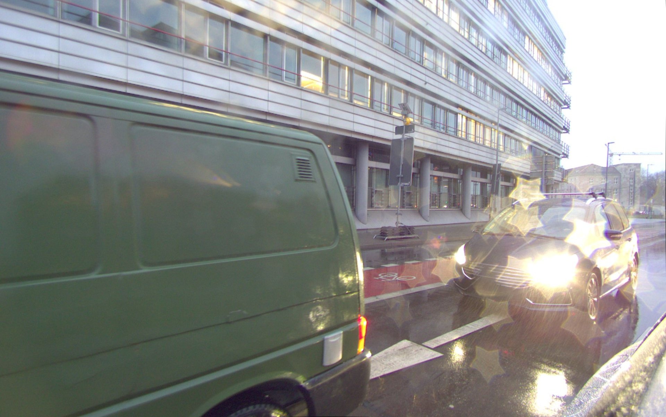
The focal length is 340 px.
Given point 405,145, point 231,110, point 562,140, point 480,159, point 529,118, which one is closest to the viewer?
point 231,110

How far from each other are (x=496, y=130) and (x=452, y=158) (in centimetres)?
1076

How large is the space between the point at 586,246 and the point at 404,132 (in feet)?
46.4

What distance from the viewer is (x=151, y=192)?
120 centimetres

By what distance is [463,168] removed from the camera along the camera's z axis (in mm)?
26022

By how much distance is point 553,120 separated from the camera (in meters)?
38.9

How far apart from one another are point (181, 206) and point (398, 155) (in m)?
14.6

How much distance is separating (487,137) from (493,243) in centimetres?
2313

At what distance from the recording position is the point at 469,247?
17.7 ft

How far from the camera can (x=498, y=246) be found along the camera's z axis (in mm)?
5021

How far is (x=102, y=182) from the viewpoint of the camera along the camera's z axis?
1090 mm

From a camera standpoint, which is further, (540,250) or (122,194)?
(540,250)

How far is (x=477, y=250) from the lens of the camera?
5.17 metres

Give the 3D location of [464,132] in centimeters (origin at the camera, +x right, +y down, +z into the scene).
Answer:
(935, -477, 2366)

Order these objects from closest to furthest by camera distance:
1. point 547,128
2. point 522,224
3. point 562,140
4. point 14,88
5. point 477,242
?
point 14,88 → point 477,242 → point 522,224 → point 547,128 → point 562,140

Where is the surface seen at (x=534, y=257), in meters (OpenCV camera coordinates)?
(2.74, 0.67, 4.58)

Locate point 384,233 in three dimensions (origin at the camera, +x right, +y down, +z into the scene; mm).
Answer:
(2345, 1183, 14521)

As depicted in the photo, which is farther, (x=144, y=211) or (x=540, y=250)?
(x=540, y=250)

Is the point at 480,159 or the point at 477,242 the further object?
the point at 480,159

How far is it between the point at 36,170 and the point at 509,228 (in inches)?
241

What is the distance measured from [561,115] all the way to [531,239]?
150ft

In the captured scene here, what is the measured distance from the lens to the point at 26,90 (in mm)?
1050

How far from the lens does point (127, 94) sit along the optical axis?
1280 millimetres
